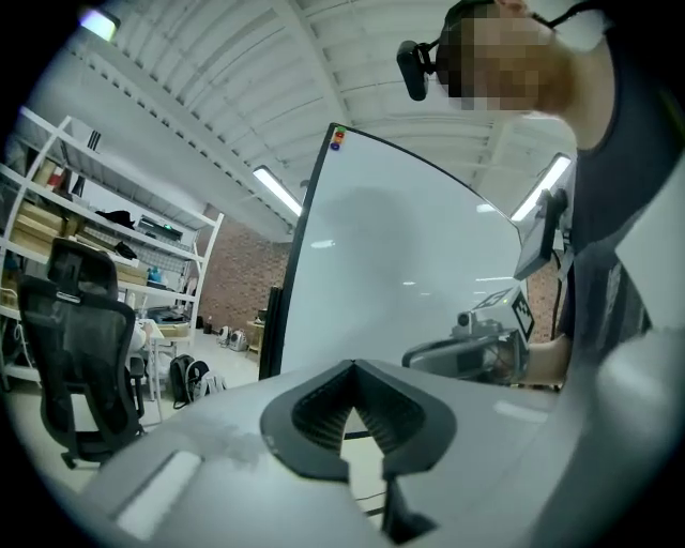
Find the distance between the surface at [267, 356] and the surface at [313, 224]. That's roughly 11.2 inches.
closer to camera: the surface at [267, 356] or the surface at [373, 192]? The surface at [267, 356] is closest.
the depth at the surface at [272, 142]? Depth: 57.1 inches.
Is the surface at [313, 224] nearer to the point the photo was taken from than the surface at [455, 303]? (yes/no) yes
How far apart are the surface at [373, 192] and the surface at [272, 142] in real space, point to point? 76.3 inches or so.
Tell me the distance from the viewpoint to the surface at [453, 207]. About 19.6 inches from the camera.
